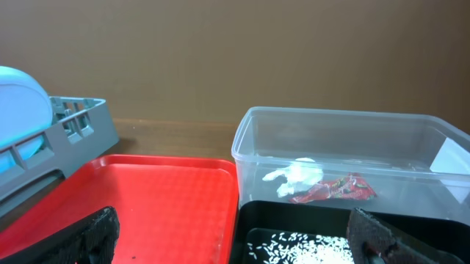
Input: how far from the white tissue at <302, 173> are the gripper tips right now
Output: 0.205 meters
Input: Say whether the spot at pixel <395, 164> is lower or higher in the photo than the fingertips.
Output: higher
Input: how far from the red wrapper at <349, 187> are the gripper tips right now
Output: 0.231 meters
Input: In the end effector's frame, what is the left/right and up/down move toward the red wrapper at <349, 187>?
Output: 0.136 meters right; 0.104 meters down
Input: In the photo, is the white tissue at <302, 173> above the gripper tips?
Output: yes
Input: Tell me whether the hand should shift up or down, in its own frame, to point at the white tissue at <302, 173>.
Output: down
